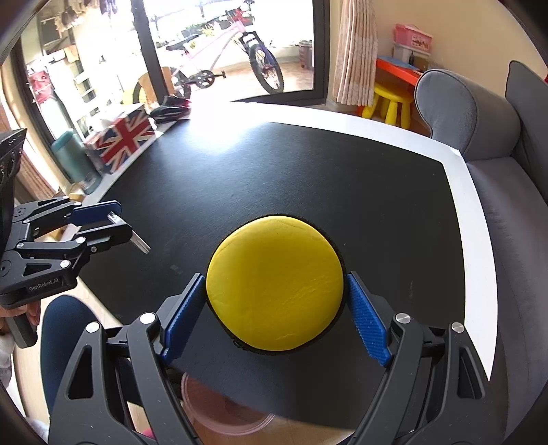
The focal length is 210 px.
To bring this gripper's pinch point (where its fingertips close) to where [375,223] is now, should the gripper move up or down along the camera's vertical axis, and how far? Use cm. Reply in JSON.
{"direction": "up", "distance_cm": 3.6}

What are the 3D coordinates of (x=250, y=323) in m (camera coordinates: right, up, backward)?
(-0.011, -0.048, -0.091)

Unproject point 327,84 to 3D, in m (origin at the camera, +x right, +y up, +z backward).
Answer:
(0.379, 0.977, -1.233)

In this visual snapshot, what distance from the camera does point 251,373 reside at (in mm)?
160

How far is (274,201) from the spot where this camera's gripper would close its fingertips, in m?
0.162

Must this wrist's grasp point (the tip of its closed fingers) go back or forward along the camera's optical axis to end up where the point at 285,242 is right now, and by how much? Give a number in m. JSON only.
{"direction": "back", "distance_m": 0.025}

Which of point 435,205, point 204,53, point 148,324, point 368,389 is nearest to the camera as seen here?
point 148,324

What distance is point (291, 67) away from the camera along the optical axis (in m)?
2.070

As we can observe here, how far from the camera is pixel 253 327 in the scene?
0.091 m

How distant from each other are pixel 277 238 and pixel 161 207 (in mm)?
258

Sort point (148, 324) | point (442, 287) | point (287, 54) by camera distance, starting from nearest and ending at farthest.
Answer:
point (148, 324), point (442, 287), point (287, 54)

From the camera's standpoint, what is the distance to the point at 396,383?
1.51 inches

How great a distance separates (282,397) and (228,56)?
178.2 centimetres

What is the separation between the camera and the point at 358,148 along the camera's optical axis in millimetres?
338

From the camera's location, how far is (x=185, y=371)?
160mm

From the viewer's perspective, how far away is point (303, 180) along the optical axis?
298mm

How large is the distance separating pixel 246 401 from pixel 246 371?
0.032 meters

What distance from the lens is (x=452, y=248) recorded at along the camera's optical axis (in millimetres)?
210

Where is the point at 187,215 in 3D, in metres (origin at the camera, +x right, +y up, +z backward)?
(-0.120, 0.009, -0.277)

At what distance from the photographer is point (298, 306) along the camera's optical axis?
0.093 meters

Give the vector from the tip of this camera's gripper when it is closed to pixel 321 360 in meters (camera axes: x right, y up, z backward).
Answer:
(0.043, -0.093, -0.034)

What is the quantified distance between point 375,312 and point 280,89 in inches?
70.02

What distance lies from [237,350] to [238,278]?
0.408 ft

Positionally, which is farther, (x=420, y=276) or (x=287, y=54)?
(x=287, y=54)

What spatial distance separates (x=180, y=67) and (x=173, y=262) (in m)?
1.580

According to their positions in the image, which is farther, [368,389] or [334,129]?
[334,129]

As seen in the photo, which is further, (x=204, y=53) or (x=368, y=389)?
(x=204, y=53)
